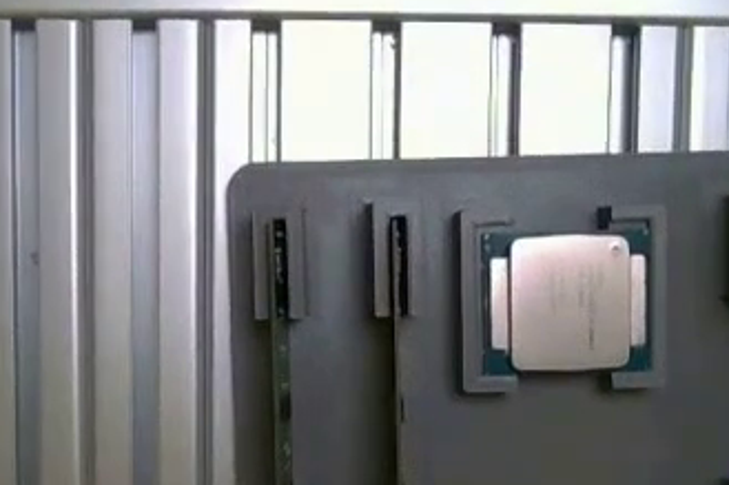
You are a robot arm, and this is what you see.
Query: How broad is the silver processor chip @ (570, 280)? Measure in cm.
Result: Around 3.8 cm across.
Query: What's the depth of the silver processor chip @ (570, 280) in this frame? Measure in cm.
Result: It's about 27.0 cm away.
